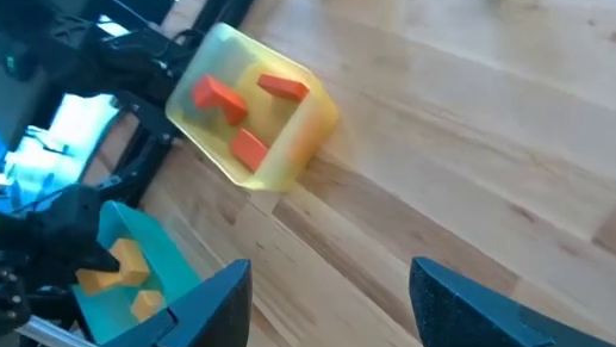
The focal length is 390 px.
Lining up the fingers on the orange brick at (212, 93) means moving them 0.107 m to the left and 0.023 m up.
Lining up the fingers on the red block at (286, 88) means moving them 0.023 m to the left and 0.029 m up.
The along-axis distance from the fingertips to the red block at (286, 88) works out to 0.334 m.
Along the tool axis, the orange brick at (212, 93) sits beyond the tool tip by 0.355 m.
